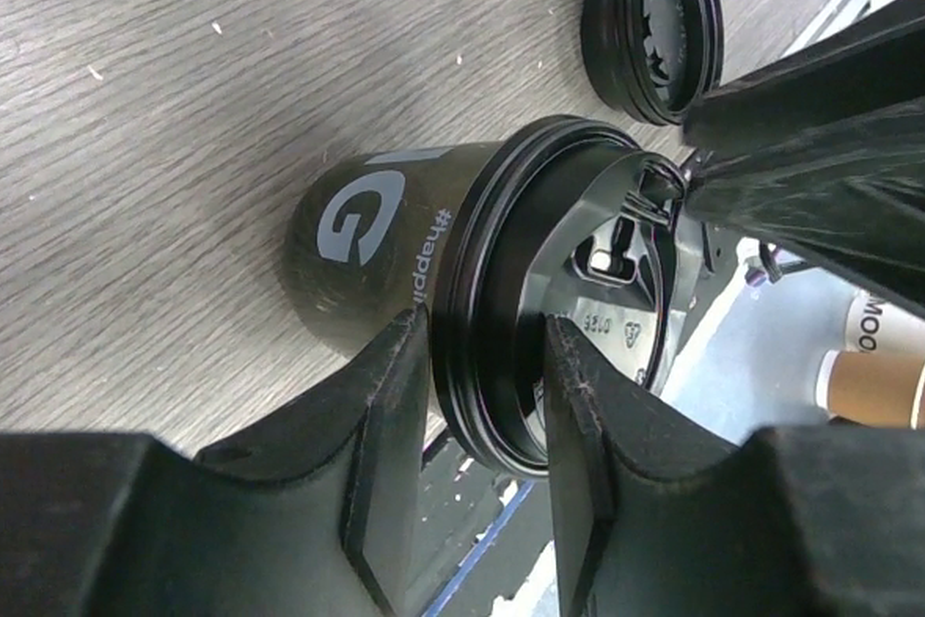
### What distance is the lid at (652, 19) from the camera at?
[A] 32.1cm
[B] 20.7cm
[A]

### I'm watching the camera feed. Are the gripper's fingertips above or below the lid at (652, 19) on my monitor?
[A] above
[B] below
[B]

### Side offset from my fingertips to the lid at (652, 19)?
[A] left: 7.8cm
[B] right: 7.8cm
[B]

